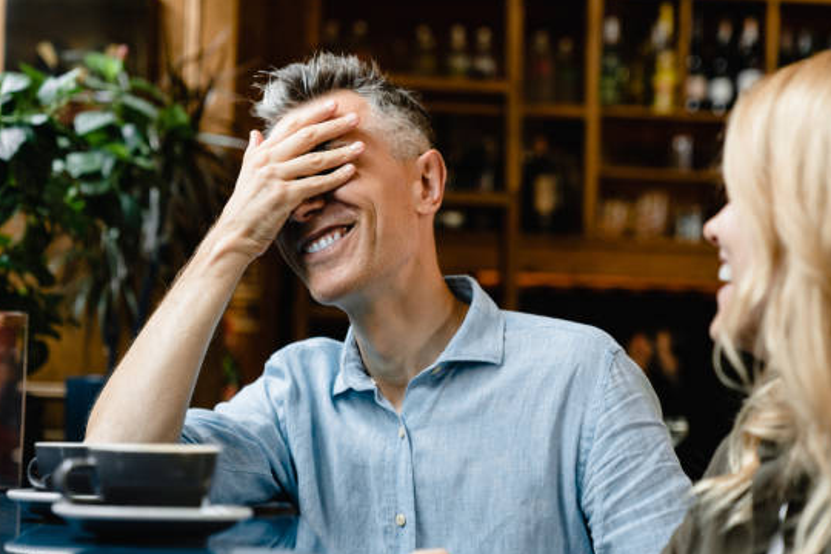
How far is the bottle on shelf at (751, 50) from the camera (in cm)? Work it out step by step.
Edge pixels: (748, 15), (743, 92)
Physical size ≈ 34.4 cm
Apparent size = √((748 - 743)² + (92 - 15)²) = 77 px
Focal length ≈ 1050 px
Depth = focal length · physical size / apparent size = 1050 · 34.4 / 77 = 469.1 cm
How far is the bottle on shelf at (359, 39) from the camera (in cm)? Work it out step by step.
Edge pixels: (358, 19), (363, 58)
Physical size ≈ 17.3 cm
Apparent size = √((363 - 358)² + (58 - 19)²) = 39 px
Depth = focal length · physical size / apparent size = 1050 · 17.3 / 39 = 465.8 cm
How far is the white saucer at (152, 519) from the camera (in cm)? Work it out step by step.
Edge pixels: (52, 511), (249, 519)
Physical size ≈ 14.8 cm
Apparent size = √((249 - 52)² + (519 - 511)²) = 197 px
Depth = focal length · physical size / apparent size = 1050 · 14.8 / 197 = 78.9 cm
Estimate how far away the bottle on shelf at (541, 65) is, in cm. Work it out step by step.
Edge pixels: (541, 30), (541, 101)
Physical size ≈ 31.6 cm
Apparent size = 101 - 30 = 71 px
Depth = focal length · physical size / apparent size = 1050 · 31.6 / 71 = 467.3 cm
